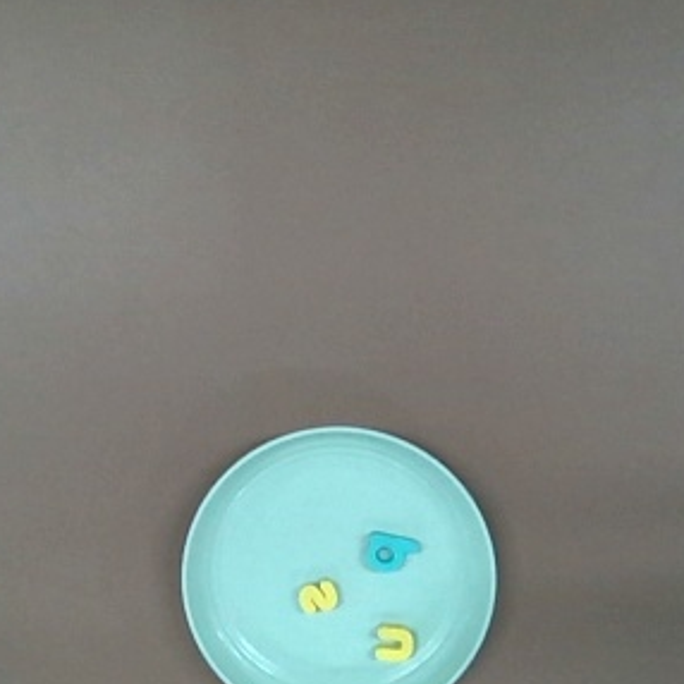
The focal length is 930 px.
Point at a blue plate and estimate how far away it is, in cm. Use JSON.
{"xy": [352, 510], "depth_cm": 60.1}
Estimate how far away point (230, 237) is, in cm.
59.0
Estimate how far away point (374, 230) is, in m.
0.58
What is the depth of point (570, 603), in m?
0.60
